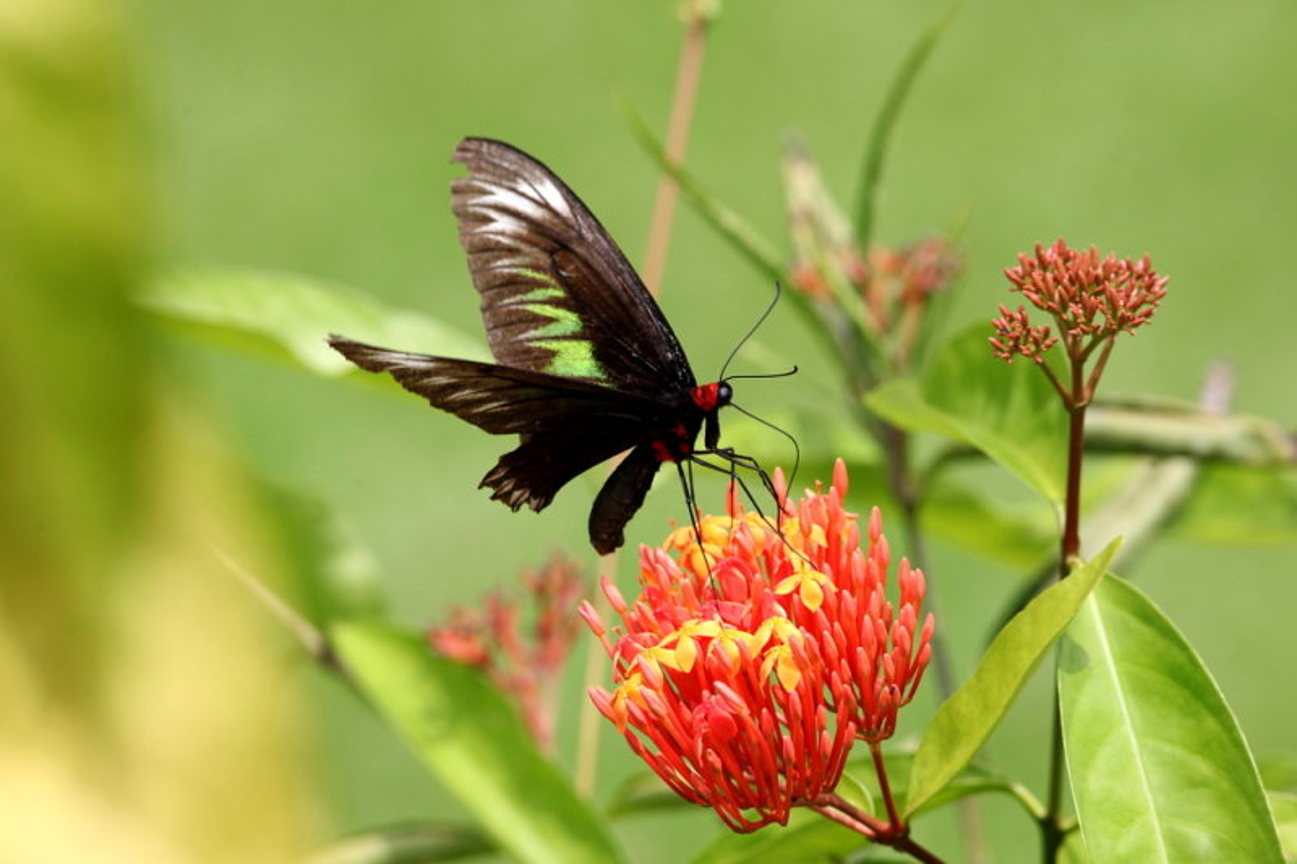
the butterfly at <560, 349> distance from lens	18.9 in
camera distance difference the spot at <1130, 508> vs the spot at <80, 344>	9.1 in
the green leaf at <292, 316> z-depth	20.9 in
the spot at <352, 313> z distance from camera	21.3 in
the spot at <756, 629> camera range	15.3 in
